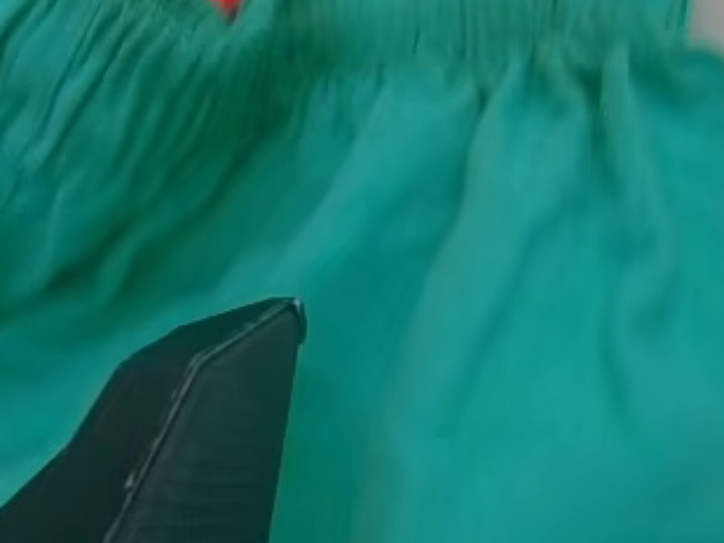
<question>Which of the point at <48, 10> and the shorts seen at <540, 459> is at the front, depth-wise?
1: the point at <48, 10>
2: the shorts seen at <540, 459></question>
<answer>2</answer>
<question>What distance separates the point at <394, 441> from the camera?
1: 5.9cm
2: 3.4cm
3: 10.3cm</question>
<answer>3</answer>
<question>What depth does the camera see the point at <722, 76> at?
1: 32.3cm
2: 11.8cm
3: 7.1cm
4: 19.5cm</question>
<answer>2</answer>
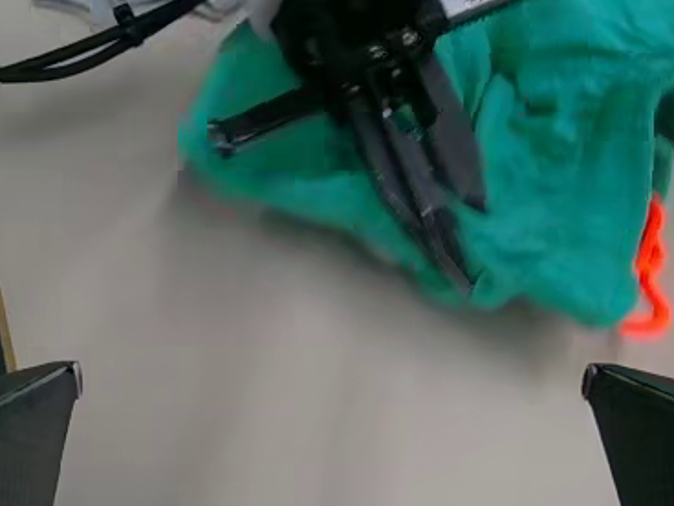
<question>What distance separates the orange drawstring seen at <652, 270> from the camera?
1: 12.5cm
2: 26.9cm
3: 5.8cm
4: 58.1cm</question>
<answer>2</answer>
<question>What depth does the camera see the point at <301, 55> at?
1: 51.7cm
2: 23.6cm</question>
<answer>2</answer>
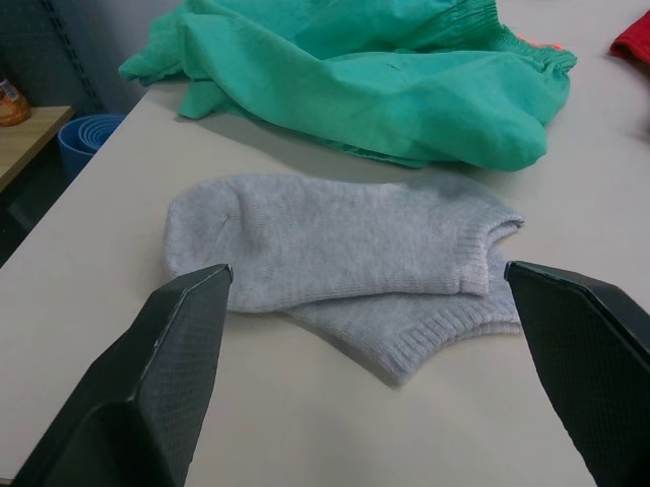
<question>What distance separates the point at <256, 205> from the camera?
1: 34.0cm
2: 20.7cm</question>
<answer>2</answer>
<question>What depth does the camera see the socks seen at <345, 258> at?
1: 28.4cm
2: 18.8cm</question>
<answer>2</answer>
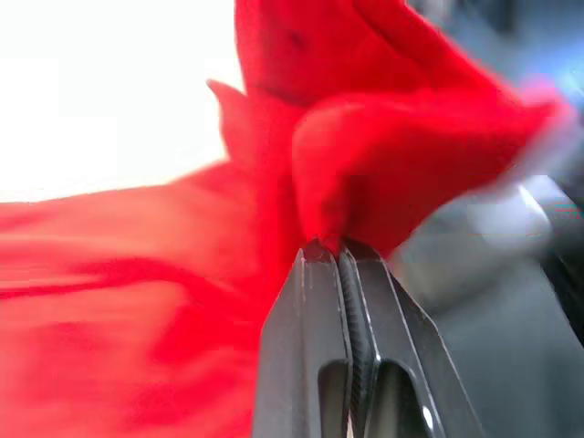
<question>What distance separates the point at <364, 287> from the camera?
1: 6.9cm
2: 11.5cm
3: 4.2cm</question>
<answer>1</answer>
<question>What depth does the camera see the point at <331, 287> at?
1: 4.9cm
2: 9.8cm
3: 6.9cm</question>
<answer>3</answer>
